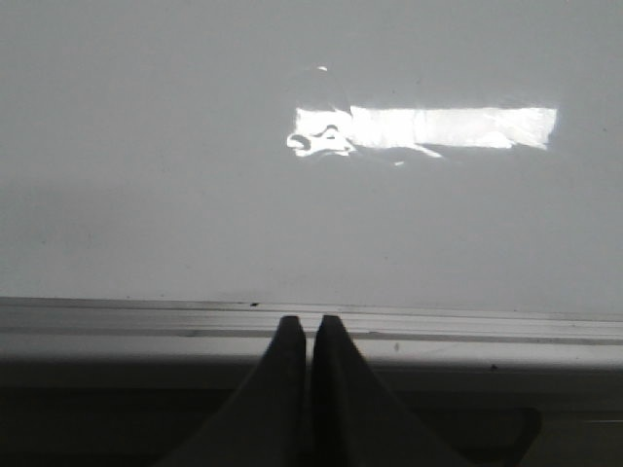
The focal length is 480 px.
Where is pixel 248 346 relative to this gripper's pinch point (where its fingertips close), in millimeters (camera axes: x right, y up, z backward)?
(-19, -8, -32)

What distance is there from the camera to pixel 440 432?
27.5 cm

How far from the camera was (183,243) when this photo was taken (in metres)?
0.165

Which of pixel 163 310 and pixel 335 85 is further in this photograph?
pixel 335 85

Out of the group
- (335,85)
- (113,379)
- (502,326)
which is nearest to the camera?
(113,379)

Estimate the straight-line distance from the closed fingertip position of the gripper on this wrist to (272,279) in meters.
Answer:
0.052

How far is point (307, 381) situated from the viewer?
0.363 ft

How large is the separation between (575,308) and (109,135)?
0.180 metres

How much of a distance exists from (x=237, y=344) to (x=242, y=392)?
72 millimetres

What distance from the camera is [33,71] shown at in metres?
0.174

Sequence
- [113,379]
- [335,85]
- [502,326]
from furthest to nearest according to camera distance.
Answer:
1. [335,85]
2. [502,326]
3. [113,379]

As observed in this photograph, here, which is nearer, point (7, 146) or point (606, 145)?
point (7, 146)

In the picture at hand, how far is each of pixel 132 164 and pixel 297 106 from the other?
0.210 ft

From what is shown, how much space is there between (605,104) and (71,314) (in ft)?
0.715

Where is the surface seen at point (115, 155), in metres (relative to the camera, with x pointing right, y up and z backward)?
(-0.069, 0.021, -0.170)

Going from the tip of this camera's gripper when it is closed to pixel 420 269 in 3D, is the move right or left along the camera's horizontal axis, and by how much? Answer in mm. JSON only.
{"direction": "right", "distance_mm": 39}

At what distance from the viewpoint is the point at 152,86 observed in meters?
0.179

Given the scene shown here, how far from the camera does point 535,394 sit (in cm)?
18.3

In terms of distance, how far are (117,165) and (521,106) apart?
158 millimetres

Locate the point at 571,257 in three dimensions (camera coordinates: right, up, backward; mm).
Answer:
(98, -16, -182)

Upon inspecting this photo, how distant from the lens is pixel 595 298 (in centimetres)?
18.0

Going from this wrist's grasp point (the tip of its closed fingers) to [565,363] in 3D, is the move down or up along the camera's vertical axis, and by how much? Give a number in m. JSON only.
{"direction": "down", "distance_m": 0.019}

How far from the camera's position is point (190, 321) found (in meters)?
0.152

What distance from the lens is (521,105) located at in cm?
19.7

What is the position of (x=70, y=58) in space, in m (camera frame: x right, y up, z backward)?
(-0.088, 0.057, -0.177)

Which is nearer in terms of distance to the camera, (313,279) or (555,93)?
(313,279)

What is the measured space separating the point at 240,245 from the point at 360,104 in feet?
0.238
